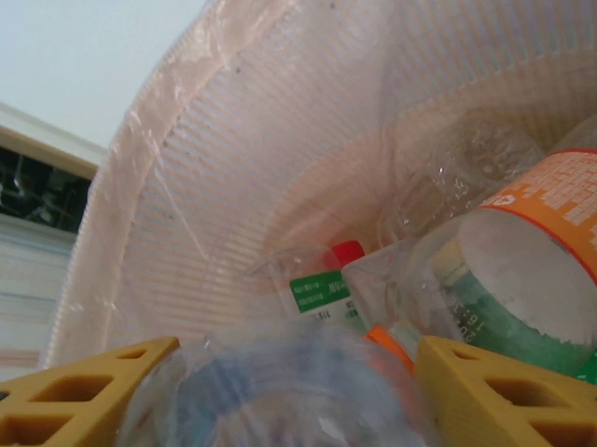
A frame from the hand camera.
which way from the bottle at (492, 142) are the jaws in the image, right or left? left
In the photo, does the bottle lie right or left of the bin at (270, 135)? right
